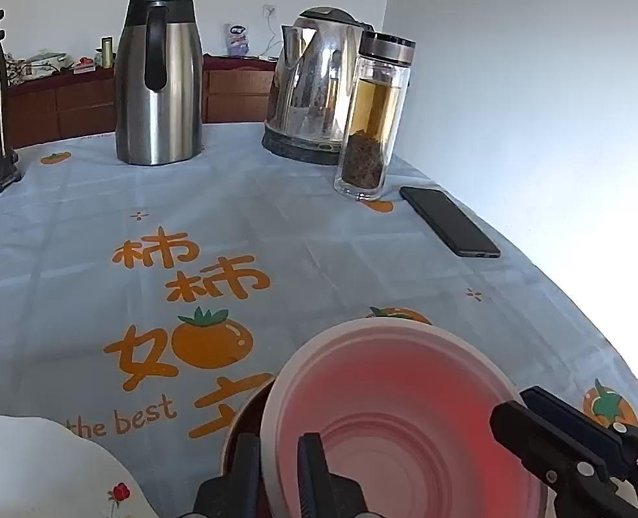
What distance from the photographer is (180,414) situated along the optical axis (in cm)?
21.3

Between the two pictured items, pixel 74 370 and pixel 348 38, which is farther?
pixel 348 38

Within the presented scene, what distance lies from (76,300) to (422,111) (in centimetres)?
237.4

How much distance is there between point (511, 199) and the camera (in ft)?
5.689

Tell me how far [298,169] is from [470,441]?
0.474 meters

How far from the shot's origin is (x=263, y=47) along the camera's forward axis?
2.335 m

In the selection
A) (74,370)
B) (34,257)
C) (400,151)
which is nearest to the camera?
(74,370)

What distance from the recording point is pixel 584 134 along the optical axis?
1.309m

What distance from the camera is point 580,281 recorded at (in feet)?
4.599

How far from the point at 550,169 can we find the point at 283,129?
1.394 m

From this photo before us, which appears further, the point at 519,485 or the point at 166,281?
the point at 166,281

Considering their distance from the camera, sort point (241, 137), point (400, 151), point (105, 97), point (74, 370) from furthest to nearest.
1. point (400, 151)
2. point (105, 97)
3. point (241, 137)
4. point (74, 370)

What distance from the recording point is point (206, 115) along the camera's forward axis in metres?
2.090

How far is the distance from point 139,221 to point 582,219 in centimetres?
159.8

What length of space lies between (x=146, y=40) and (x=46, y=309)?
33.2 cm

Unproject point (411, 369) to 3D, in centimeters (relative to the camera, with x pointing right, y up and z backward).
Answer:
(4.0, -4.6, -16.5)

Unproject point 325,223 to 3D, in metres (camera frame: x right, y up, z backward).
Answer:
(0.007, 0.039, -0.441)

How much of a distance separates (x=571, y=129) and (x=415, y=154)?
1.147 metres

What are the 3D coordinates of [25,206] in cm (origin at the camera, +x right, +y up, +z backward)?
(-35.5, 8.5, -39.8)

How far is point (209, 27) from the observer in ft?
6.978

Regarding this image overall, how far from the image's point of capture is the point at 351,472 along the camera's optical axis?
15.6cm

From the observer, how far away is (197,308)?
11.52 inches

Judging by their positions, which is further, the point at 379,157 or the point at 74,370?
the point at 379,157
